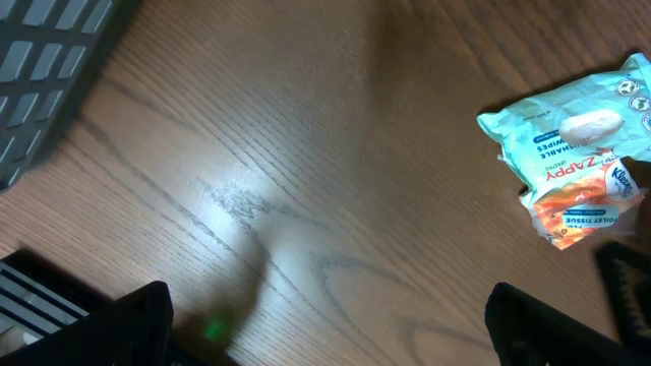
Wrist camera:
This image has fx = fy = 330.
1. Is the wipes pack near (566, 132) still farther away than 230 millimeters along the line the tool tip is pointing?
no
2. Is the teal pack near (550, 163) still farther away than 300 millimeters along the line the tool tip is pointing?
no
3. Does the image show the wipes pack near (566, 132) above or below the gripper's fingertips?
above
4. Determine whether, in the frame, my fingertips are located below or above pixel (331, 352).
above
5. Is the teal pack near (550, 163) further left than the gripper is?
no
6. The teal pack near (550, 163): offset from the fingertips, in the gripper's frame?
164 millimeters right; 21 millimeters down; 154 millimeters forward
